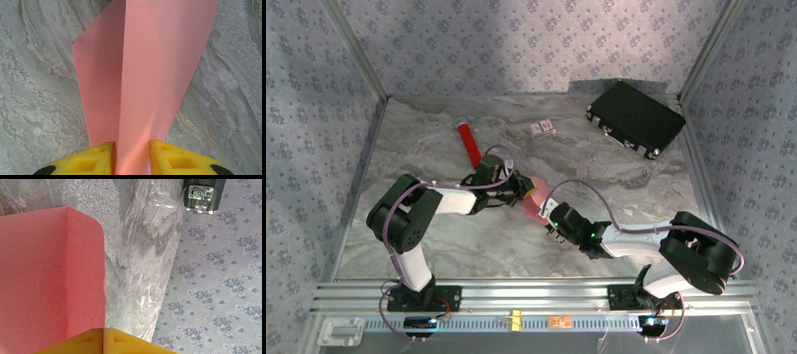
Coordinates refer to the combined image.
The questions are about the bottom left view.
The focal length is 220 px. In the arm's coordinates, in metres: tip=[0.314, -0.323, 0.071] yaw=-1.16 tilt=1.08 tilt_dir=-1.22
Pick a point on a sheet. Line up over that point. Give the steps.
Sheet: pixel (1, 291)
Spot straight below the gripper: (21, 304)
Gap right in the picture ~ -0.009 m
Gap up in the picture ~ 0.015 m
Picture right, in the arm's axes = (cos(yaw), sin(yaw)) = (cos(-1.16), sin(-1.16)) = (0.399, -0.917)
Picture up, in the arm's axes = (-sin(yaw), cos(yaw)) = (0.917, 0.399)
Move = gap right * picture right + gap up * picture up = -0.009 * (0.399, -0.917) + 0.015 * (0.917, 0.399) = (0.010, 0.014) m
Goal = tip + move = (0.314, -0.323) + (0.010, 0.014) = (0.324, -0.309) m
Distance to move = sqrt(0.010**2 + 0.014**2) = 0.017 m
Lined up before moving (within 0.02 m)? 0.017 < 0.02, so yes
